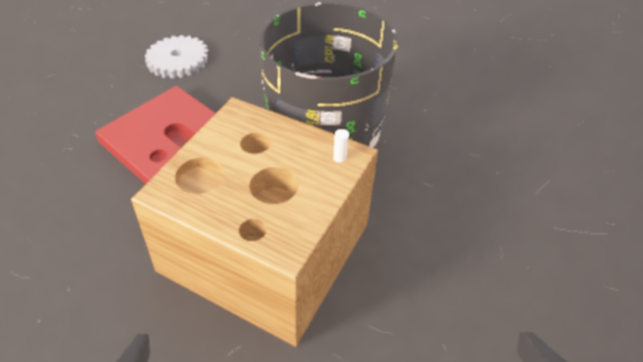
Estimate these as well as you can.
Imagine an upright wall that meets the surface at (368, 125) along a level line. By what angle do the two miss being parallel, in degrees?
3 deg
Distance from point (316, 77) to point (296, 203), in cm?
8 centimeters
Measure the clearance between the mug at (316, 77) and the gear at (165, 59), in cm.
8 centimeters
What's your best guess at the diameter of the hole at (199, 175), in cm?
3 centimeters
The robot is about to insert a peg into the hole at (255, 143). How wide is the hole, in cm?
2 centimeters
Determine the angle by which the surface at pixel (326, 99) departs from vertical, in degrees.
1 deg
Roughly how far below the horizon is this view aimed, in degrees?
48 deg
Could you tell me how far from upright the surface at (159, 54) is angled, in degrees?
90 deg
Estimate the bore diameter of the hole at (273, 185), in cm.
3 centimeters
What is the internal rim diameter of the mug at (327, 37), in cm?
8 centimeters
